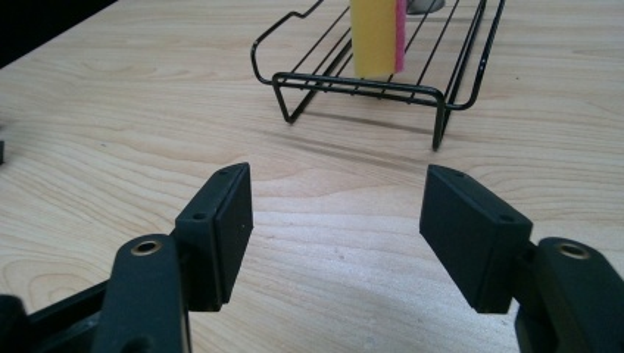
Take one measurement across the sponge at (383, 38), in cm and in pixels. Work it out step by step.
Actual size ≈ 3.0 cm
Endpoints: (352, 38), (403, 38)
Size in the image = 403 - 352 = 51 px
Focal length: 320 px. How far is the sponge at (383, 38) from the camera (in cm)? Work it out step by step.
Depth = focal length · actual size / size in the image = 320 · 3.0 / 51 = 18.8 cm
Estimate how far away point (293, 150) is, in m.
0.224
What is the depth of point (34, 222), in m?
0.228
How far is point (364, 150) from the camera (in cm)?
21.0
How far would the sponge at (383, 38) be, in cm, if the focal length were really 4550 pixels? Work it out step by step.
Depth = focal length · actual size / size in the image = 4550 · 3.0 / 51 = 267.6 cm
